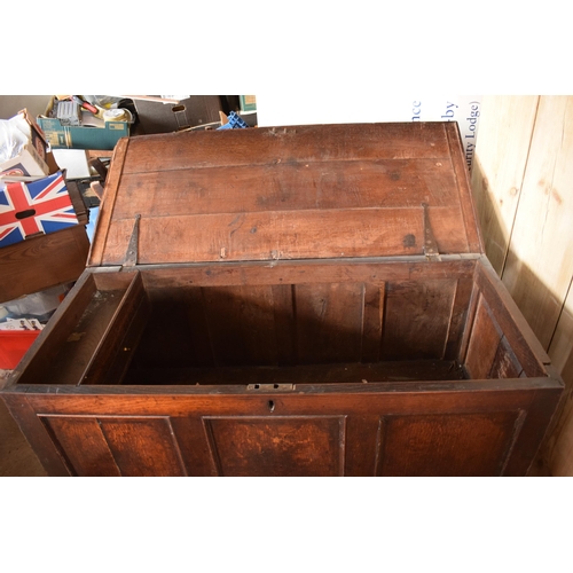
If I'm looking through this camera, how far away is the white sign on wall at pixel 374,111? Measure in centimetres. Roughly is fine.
237 centimetres
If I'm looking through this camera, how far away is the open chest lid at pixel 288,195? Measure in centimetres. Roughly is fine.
208 centimetres
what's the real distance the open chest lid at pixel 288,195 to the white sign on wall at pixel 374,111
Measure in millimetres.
559 millimetres
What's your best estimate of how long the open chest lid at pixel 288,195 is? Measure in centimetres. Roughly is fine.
120 centimetres
